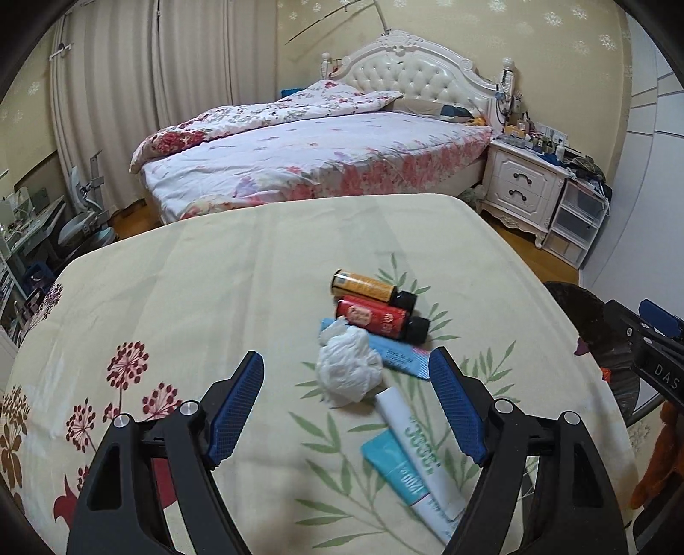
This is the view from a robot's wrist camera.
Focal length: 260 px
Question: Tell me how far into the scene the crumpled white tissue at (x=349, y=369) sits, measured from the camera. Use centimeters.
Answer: Roughly 14.7 centimetres.

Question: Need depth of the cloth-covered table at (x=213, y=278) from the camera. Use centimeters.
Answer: Roughly 24.9 centimetres.

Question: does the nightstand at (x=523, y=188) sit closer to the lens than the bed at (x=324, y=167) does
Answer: No.

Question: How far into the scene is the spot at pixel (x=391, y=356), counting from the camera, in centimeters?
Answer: Roughly 17.9 centimetres.

